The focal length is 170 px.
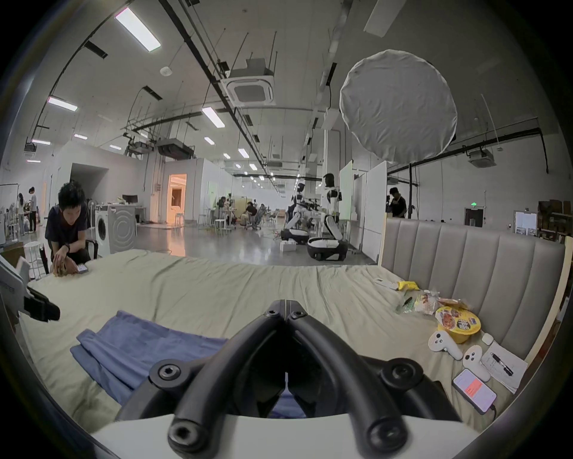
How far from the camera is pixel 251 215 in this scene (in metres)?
6.38

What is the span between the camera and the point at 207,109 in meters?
3.37

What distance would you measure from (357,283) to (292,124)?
24.096 ft

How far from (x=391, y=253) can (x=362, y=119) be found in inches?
37.42

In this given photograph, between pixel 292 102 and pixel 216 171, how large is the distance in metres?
4.47

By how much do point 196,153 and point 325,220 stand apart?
7014mm

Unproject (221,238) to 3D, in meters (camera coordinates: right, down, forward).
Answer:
(-1.792, 0.251, 4.460)

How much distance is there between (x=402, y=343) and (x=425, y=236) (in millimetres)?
563

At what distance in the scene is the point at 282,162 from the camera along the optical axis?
7.58 meters

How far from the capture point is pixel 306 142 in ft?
22.30

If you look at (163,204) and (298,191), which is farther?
(163,204)

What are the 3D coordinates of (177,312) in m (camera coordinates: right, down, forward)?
(-0.364, 0.274, 0.443)

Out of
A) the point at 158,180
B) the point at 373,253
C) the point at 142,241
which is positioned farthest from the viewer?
the point at 158,180

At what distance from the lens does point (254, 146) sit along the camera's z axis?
7.34 m

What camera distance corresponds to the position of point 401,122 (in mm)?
805

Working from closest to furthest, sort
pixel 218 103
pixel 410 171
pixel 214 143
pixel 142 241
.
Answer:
pixel 410 171 → pixel 142 241 → pixel 218 103 → pixel 214 143

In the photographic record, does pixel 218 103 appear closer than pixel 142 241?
No

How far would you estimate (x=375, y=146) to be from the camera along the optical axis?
106.1 cm

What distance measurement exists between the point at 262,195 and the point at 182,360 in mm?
7004

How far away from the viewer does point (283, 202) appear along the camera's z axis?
6949 mm

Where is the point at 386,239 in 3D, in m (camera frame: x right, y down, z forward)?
(0.681, 0.065, 1.037)

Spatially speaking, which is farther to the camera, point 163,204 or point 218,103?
point 163,204

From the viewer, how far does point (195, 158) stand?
6.35m
